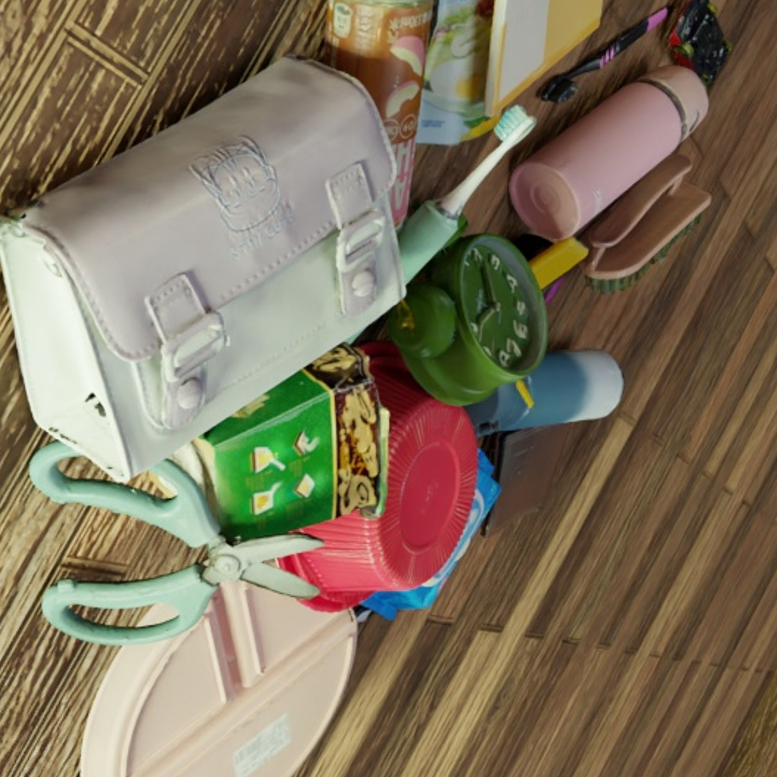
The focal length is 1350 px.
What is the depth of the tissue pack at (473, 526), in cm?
106.6
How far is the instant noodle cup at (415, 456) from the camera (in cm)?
93.2
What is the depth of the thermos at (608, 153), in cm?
105.8
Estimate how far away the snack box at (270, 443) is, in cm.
77.7
